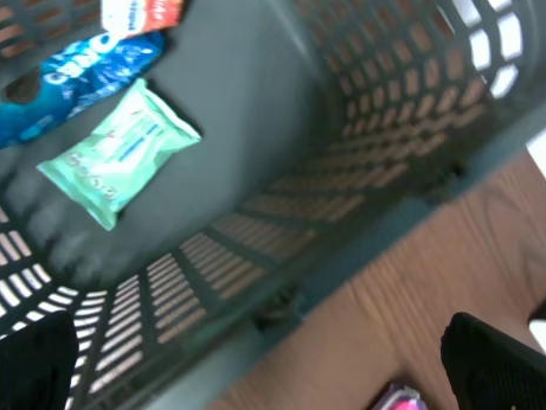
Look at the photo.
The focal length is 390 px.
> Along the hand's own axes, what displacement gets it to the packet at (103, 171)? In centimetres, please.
Left: 14.0 centimeters, down: 6.0 centimeters, forward: 25.3 centimeters
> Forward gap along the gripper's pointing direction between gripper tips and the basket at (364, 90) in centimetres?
Approximately 34.5 centimeters
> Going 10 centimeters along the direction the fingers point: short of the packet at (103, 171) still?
Yes
